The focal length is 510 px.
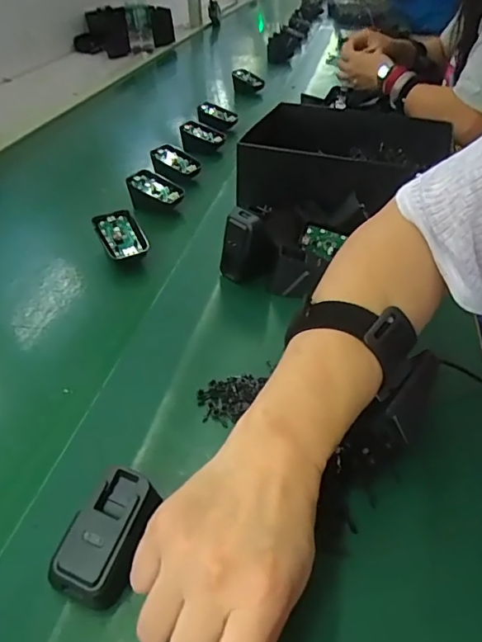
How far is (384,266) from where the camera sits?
1.048 ft

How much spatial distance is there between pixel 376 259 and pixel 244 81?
821mm

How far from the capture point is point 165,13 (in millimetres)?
1363

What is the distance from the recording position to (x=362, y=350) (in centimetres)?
29.7

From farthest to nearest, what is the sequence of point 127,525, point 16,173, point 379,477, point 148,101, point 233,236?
1. point 148,101
2. point 16,173
3. point 233,236
4. point 379,477
5. point 127,525

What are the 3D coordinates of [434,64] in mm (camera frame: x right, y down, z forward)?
(406, -537, 1067)

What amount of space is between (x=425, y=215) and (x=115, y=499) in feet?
0.822

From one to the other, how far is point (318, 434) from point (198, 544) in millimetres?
86

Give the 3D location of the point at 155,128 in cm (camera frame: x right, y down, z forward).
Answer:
(-16.5, -37.2, 98.1)

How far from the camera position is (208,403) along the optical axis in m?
0.381

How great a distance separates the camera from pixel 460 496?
1.114 ft

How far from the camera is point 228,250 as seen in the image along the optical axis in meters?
0.491

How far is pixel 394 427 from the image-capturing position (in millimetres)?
317

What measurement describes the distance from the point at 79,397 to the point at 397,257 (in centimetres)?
25.7

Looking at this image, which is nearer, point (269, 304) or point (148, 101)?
point (269, 304)

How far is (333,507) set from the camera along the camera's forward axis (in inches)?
12.76

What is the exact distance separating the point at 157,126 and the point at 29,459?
793 mm

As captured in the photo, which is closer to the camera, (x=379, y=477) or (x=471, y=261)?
(x=471, y=261)

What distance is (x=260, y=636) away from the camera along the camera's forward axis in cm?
20.6

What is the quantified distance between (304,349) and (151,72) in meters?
1.023

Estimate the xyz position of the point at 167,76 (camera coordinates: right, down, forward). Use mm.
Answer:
(-167, -560, 1165)

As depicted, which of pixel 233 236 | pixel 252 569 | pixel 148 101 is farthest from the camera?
pixel 148 101

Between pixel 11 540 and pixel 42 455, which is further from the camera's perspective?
pixel 42 455
